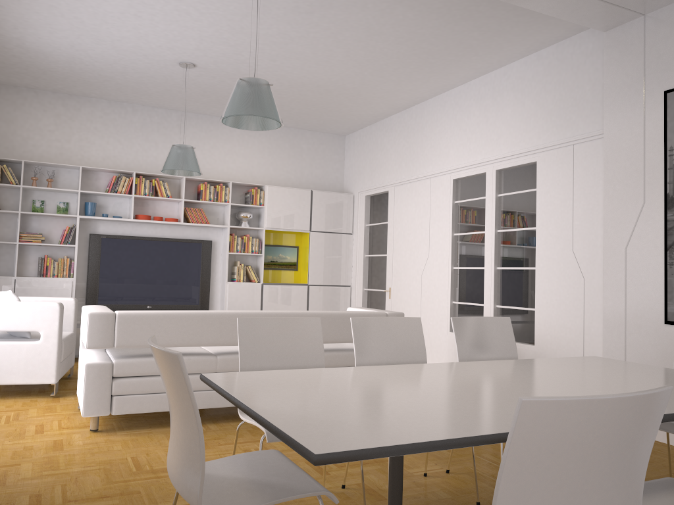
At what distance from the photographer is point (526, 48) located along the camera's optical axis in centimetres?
586

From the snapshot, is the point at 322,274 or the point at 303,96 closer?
the point at 303,96

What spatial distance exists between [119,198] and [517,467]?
7724mm

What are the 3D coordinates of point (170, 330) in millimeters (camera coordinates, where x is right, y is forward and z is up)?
(-1228, 4310, -666)

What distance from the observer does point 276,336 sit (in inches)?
122

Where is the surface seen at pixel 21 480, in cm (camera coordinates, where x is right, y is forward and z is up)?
(-170, 314, -130)

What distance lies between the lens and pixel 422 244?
7.57m

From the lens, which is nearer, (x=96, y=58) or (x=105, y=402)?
(x=105, y=402)

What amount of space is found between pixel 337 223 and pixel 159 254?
2.74 metres

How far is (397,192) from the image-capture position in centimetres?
819

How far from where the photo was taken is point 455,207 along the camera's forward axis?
7.07 m

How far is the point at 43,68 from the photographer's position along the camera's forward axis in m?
6.92

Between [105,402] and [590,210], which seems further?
[590,210]

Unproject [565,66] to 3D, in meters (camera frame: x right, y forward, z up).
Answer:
(2.19, 5.59, 1.66)

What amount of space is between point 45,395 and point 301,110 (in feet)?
16.3

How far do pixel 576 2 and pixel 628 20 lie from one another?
0.60 m

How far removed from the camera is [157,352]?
1.79 m

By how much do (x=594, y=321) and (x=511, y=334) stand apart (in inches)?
70.3

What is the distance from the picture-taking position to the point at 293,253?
9175mm

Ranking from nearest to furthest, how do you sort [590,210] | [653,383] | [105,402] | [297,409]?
1. [297,409]
2. [653,383]
3. [105,402]
4. [590,210]

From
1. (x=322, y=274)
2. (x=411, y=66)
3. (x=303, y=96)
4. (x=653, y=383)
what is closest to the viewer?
(x=653, y=383)

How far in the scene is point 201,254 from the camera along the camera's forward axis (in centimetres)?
847

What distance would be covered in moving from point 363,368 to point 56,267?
5984mm
